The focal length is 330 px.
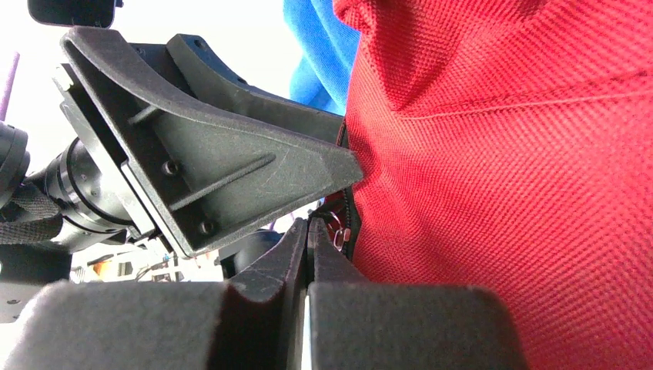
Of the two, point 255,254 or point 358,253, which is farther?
point 255,254

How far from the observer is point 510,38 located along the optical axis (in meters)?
0.069

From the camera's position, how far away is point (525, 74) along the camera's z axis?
0.069m

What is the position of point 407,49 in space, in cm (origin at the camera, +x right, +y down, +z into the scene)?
(2.3, -3.6, 8.8)

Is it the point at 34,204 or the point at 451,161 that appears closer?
the point at 451,161

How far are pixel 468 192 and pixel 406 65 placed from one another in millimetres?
38

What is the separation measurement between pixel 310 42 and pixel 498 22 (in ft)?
0.764

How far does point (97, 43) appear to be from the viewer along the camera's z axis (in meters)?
0.126

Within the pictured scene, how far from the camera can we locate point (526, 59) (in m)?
0.068

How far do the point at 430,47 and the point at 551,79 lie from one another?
1.18 inches

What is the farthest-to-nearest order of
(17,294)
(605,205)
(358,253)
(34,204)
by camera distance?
(17,294)
(34,204)
(358,253)
(605,205)

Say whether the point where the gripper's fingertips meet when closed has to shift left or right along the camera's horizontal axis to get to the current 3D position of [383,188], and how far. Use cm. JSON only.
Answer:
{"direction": "right", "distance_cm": 2.8}

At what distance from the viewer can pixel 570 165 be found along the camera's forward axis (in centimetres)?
6.6

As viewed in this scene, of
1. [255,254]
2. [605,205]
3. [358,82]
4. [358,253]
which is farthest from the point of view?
[255,254]

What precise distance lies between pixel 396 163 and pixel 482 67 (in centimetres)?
4.1

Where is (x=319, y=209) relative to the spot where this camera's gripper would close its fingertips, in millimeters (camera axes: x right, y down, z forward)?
(4, -8, 2)

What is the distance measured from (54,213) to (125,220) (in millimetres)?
35

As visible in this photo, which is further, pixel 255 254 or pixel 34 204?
pixel 255 254

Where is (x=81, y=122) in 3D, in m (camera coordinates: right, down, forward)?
(-0.103, -0.026, 0.139)

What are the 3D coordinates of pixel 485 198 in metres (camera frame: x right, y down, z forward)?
(0.040, 0.004, 0.082)

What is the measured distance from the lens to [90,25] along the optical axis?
164 mm

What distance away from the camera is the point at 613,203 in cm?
6.2

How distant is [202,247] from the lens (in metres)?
0.141

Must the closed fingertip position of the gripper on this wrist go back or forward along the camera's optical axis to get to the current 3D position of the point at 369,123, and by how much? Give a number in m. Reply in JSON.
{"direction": "back", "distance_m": 0.031}

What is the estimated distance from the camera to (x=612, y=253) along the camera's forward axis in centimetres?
6.4

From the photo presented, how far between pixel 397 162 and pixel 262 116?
85mm

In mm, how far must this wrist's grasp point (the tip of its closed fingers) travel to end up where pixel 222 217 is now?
40
